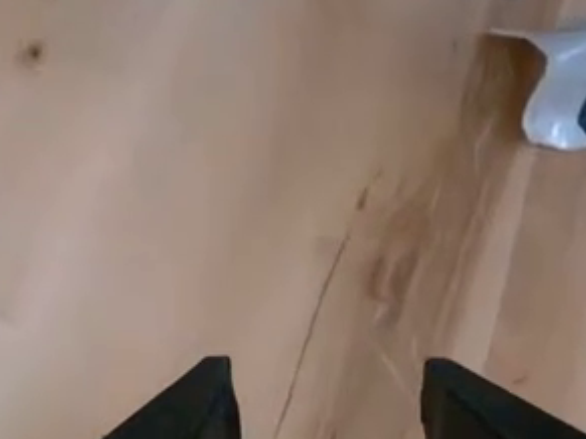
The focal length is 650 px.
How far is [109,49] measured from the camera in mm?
261

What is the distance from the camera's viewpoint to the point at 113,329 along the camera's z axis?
0.23m

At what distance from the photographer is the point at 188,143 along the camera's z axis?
0.854 feet

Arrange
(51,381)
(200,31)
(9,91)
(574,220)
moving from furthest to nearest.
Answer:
(574,220), (200,31), (9,91), (51,381)

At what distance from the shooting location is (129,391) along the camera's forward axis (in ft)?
0.73

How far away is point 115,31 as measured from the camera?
10.41 inches

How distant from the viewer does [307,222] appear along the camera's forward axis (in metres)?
0.27

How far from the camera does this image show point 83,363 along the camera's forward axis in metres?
0.22

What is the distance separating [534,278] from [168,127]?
0.17m

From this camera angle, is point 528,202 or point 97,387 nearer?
point 97,387

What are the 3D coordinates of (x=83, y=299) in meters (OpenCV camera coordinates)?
(-0.075, 0.028, 0.229)

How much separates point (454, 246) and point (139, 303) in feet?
0.45

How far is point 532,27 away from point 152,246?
227 mm

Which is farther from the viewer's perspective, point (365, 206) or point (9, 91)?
point (365, 206)

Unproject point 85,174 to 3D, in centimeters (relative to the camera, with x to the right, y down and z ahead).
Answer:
(-7.7, -1.7, 24.3)

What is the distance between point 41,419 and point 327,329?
0.11 meters

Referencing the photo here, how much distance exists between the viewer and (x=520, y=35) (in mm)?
330

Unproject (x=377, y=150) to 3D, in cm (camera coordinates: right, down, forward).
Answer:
(3.6, -3.0, 28.9)

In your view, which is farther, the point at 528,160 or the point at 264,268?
the point at 528,160

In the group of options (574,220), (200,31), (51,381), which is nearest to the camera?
(51,381)

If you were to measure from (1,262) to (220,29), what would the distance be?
132mm

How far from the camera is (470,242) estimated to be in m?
0.29

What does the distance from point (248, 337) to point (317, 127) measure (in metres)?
0.10
